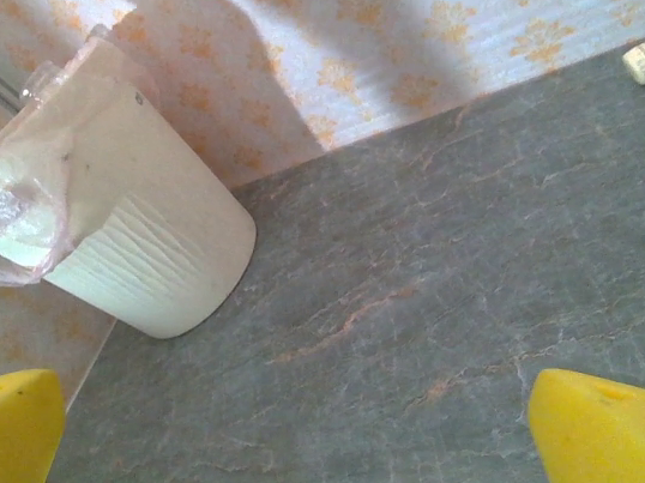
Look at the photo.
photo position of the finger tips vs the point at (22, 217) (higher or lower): lower
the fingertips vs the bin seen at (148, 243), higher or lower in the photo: lower
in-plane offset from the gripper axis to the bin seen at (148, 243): 161 mm left, then 180 mm down
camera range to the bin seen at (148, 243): 513 mm
